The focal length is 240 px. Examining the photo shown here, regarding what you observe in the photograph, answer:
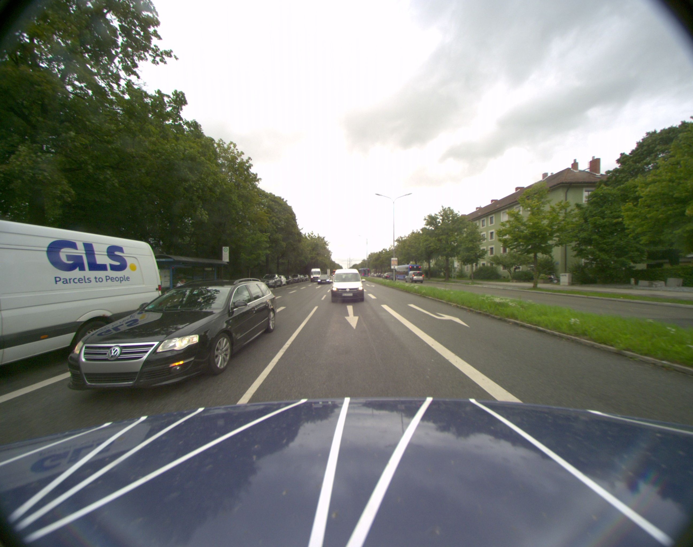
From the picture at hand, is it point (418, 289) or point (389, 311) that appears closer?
point (389, 311)

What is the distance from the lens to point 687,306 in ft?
37.7

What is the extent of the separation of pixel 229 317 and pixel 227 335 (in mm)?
347

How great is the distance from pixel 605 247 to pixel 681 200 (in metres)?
11.4

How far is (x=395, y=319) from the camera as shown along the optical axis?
868 centimetres

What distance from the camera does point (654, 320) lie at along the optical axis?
8.48 metres

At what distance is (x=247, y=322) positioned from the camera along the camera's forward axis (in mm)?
4926

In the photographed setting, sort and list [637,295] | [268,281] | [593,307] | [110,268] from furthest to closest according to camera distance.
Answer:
[268,281]
[637,295]
[593,307]
[110,268]

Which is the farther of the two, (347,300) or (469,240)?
(469,240)

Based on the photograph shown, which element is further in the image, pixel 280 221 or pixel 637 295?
pixel 280 221

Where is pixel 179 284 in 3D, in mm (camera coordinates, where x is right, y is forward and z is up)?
(-9952, 14398, -490)

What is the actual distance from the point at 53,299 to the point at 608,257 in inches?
1220

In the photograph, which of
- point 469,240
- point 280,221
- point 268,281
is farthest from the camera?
point 280,221

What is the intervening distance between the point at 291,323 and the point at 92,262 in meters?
5.11

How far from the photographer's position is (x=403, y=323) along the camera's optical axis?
813 cm

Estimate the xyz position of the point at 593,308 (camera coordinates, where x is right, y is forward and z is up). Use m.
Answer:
(11.55, 11.46, -1.51)

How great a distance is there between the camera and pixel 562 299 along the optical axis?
15400 millimetres

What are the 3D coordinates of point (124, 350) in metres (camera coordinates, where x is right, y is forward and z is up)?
(-2.92, 3.19, -0.97)

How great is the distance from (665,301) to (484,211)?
44.0 meters

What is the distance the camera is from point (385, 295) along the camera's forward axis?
17.4m

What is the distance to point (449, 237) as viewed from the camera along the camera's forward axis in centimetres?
3687

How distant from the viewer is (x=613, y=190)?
20.9 meters

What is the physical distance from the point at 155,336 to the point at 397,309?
353 inches
